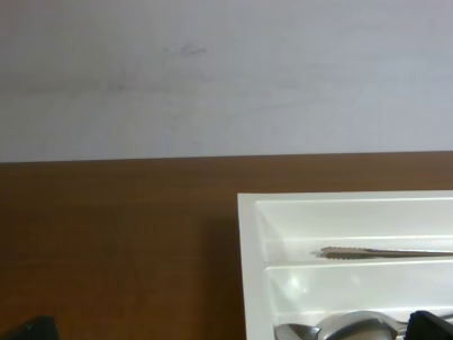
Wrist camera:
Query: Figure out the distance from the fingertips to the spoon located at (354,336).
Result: It measures 0.232m.
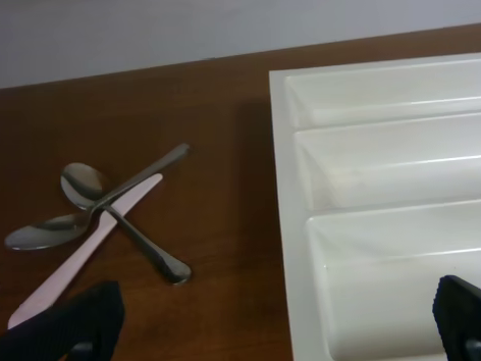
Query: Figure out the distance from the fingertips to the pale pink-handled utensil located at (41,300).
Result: It measures 0.246m.
